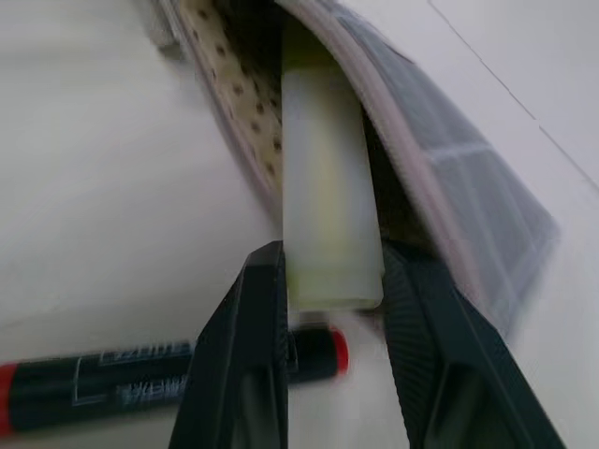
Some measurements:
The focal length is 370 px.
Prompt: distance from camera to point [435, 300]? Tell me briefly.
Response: Estimated at 67 millimetres.

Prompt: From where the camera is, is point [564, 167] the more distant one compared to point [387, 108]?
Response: yes

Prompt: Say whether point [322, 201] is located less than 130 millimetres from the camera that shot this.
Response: yes

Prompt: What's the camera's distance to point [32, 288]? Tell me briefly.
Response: About 116 millimetres.

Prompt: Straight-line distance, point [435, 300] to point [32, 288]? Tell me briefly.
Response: Best guess: 120 millimetres.

